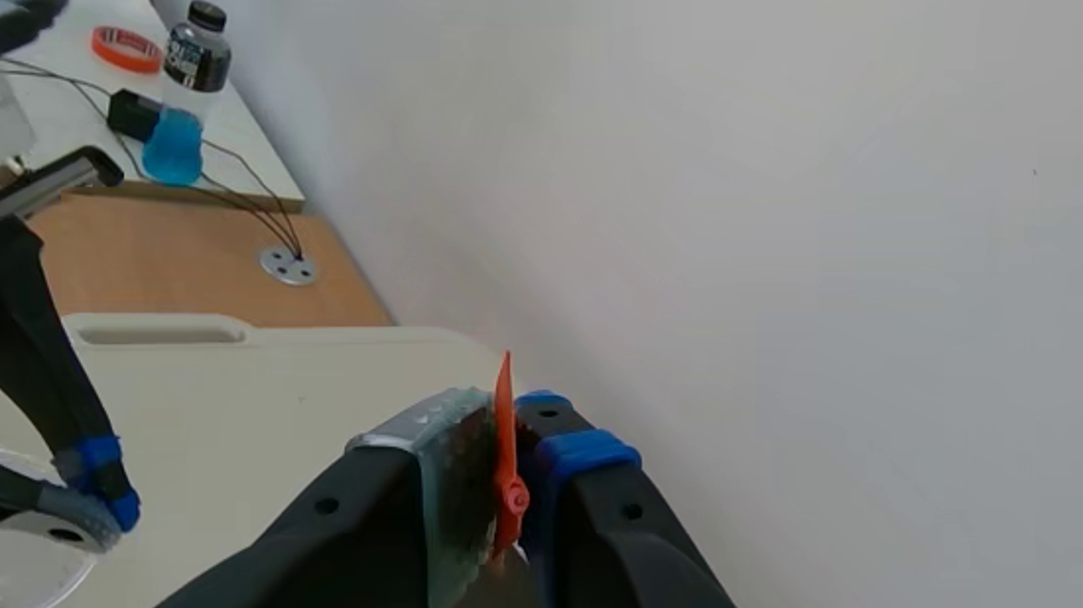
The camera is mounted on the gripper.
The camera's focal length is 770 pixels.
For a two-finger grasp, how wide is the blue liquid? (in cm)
6.2

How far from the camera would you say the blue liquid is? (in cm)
95.6

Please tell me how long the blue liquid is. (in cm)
9.0

